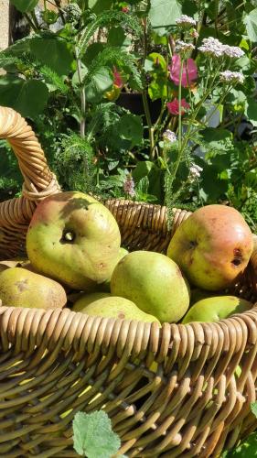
Prompt: Tell me how far it is between the large green leaf at 53,53 and the white flower cluster at 219,49. Report lengths in m. Answer in JSON.
Response: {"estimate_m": 0.295}

Prompt: At what distance from the camera does the white flower cluster at 219,49 appear? Report lengths in m. Answer in JSON.
Response: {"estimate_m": 1.113}

Prompt: How far back from the lens is the large green leaf at 53,53? Report lengths in m. Answer in JSON.
Response: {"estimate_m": 1.282}

Prompt: What does the white flower cluster at 219,49 measure lengthwise? Report lengths in m. Answer in JSON.
Response: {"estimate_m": 0.060}

